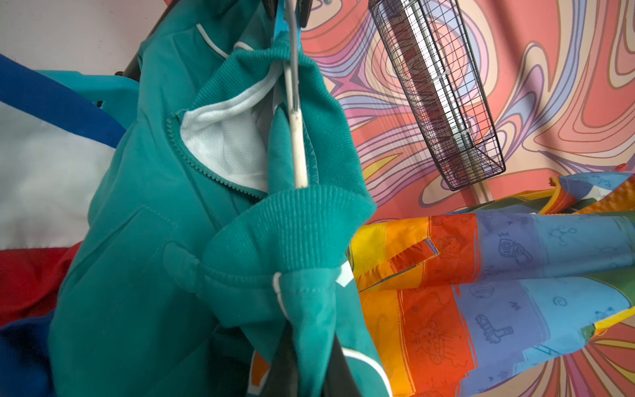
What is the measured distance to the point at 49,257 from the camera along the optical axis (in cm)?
15.3

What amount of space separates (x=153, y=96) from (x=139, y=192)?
0.07 m

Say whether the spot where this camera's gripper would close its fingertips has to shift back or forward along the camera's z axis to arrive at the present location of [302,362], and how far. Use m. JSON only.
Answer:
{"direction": "back", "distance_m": 0.030}

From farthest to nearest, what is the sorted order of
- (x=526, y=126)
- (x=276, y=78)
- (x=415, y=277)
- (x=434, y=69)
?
(x=526, y=126), (x=434, y=69), (x=415, y=277), (x=276, y=78)

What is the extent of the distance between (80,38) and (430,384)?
1.911 feet

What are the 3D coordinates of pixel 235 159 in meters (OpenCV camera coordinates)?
(-0.052, -0.026, 0.161)

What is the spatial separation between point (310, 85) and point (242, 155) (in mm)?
65

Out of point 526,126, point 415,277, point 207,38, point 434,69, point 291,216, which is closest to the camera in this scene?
point 291,216

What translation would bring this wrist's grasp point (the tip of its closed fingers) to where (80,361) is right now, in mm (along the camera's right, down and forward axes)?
(-109, 22, 10)

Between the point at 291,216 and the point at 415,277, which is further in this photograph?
the point at 415,277

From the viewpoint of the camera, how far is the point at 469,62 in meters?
0.48

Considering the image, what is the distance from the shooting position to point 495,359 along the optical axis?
187 millimetres

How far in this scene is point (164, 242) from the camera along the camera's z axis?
12.9 cm

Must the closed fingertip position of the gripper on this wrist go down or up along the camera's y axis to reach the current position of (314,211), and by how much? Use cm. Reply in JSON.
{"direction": "up", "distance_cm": 4.6}

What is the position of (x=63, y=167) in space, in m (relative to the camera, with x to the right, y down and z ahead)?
(-0.181, -0.021, 0.164)

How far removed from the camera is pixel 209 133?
0.521 ft

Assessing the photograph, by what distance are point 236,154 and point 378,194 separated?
1.852 ft

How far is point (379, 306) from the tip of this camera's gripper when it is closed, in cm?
18.9

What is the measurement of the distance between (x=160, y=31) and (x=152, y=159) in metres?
0.12

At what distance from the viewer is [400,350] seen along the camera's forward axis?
0.21 meters

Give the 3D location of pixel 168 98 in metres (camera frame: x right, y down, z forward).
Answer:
(-0.104, -0.070, 0.166)

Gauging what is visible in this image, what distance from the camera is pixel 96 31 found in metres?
0.34

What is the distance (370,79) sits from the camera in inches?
21.78

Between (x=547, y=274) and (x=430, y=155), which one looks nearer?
(x=547, y=274)

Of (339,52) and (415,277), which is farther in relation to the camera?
(339,52)

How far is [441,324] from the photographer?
205mm

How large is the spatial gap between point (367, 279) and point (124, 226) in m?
0.30
